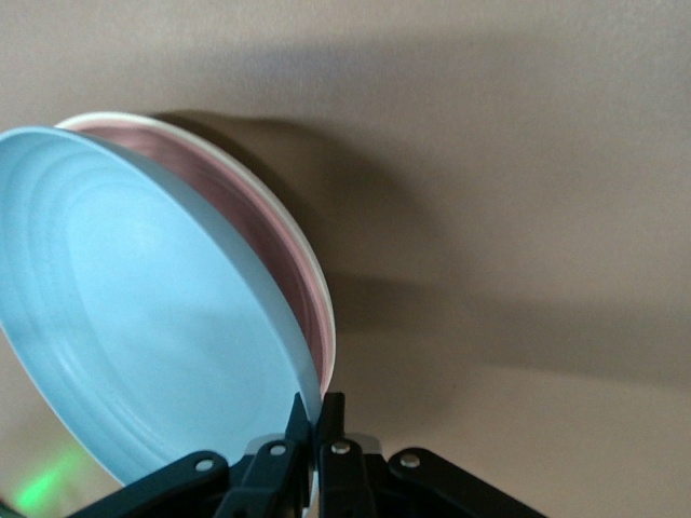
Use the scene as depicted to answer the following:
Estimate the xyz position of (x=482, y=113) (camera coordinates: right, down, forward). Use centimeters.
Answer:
(4.8, -5.3, 15.0)

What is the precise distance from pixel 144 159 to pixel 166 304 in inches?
2.70

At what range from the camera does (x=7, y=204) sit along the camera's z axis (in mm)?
159

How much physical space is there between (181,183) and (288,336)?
5.8 cm

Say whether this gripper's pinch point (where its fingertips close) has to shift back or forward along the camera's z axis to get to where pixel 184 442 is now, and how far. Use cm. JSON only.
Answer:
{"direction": "forward", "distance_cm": 3.6}

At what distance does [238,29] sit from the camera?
0.553 ft

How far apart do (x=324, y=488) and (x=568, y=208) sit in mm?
128

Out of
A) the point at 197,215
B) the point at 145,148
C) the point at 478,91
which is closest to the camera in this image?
the point at 197,215

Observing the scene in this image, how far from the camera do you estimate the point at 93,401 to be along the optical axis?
0.678ft

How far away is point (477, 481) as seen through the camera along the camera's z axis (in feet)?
0.329

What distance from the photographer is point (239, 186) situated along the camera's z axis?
0.169 metres

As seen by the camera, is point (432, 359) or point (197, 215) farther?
point (432, 359)

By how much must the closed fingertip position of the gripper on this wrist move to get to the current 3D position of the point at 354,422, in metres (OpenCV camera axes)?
(0.015, 0.036, 0.083)

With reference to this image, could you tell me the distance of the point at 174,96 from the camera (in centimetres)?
19.2

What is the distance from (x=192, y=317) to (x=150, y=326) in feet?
0.087

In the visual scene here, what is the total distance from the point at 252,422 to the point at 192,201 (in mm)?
102

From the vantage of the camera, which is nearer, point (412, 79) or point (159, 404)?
point (412, 79)

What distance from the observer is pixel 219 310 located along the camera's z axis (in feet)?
0.532

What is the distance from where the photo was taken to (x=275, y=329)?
12.8cm

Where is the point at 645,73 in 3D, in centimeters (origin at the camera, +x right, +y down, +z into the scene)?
(9.3, -5.8, 12.9)

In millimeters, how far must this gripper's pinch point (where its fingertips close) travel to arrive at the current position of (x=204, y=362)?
55

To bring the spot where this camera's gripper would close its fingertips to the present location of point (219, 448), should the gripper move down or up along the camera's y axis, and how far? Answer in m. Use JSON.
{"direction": "down", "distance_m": 0.027}

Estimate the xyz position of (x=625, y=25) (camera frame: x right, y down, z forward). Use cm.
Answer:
(8.5, -7.2, 12.7)

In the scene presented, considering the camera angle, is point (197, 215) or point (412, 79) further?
point (412, 79)

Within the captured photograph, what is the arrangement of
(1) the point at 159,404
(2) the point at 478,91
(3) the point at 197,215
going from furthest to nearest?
1. (1) the point at 159,404
2. (2) the point at 478,91
3. (3) the point at 197,215

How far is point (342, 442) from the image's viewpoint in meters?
0.118

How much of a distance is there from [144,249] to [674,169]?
0.193 meters
